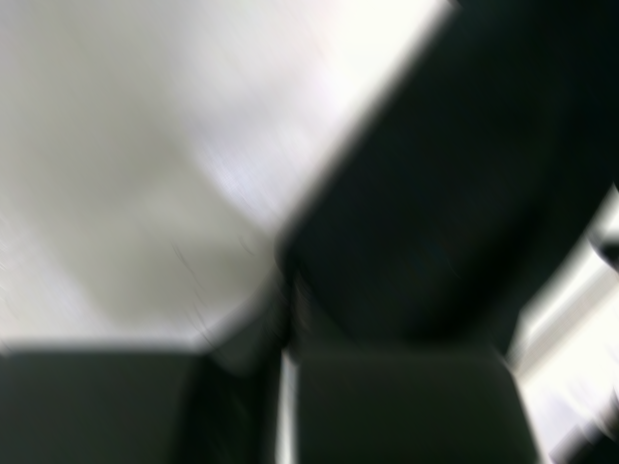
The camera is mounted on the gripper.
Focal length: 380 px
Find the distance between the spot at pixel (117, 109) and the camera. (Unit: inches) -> Roughly 3.7 inches from the viewpoint.
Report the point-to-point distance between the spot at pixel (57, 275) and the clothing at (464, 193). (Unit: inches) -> Looks like 6.2 inches.
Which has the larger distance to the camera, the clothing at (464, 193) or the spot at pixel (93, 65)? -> The clothing at (464, 193), I'd say.
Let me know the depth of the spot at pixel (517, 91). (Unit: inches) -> Its depth is about 6.1 inches.
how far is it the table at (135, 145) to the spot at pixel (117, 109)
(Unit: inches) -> Close to 0.4 inches.
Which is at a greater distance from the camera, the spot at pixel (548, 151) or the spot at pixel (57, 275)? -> The spot at pixel (548, 151) is further.
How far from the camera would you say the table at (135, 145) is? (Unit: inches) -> It's about 3.9 inches away.
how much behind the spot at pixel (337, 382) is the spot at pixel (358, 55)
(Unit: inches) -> Close to 3.5 inches.
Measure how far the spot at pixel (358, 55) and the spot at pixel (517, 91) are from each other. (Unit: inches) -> They're about 3.1 inches apart.
